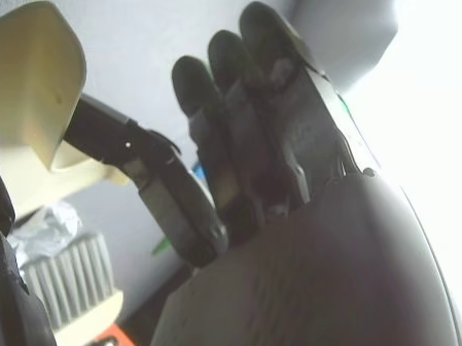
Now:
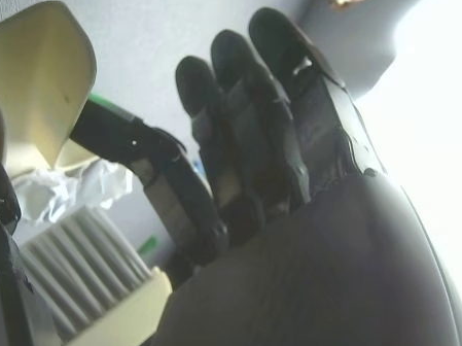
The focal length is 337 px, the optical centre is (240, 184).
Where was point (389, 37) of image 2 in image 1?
[389, 9]
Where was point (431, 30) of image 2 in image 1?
out of view
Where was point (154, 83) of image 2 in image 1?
[145, 78]
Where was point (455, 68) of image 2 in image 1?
[460, 35]
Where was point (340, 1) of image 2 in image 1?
out of view
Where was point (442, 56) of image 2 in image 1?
[446, 23]
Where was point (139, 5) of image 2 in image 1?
out of view
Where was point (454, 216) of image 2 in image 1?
out of view
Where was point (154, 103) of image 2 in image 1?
[148, 98]
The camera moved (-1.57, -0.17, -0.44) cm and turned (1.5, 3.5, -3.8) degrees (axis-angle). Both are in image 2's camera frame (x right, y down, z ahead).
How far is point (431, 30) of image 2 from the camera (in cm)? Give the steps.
In image 1: out of view, so can't triangulate
Depth ≈ 27.4 cm
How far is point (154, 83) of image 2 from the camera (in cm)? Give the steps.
In image 1: (145, 78)
Lens distortion: small
Without the rotation = (145, 78) rotated by (-1.5, -3.5, 3.8) degrees = (130, 79)
Parallax in x = 130 − 154 = -24 px
Pixels from centre = 130 − 240 = -110 px
Depth = (focal length × move right − pixels from centre × move ahead) ÷ parallax = (337 × (-1.57) − (-110) × (-0.44)) ÷ (-24) = (-529.09 − 48.4) ÷ (-24) = -577.49 ÷ (-24) = 24.1 cm
